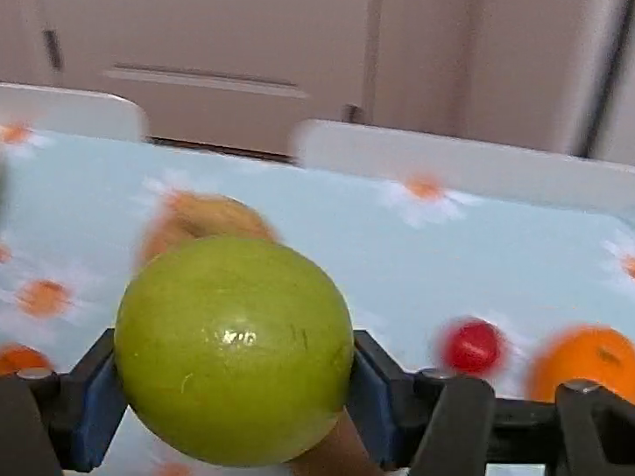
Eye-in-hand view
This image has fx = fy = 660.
Would the green apple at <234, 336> lead if the green apple and the red fruit at <473, 347> got reeled in toward the camera together?
=> Yes.
Which way, left or right in the camera's view, would the green apple move if kicked on the side turned toward the red fruit at <473, 347>?
=> Left.
Moving straight at a fixed speed, which of the green apple or the red fruit at <473, 347> would take the camera fewer seconds to touch?
=> The green apple.
Would a coin placed midway between the green apple and the red fruit at <473, 347> be on the right of the red fruit at <473, 347> in the photo?
=> No.
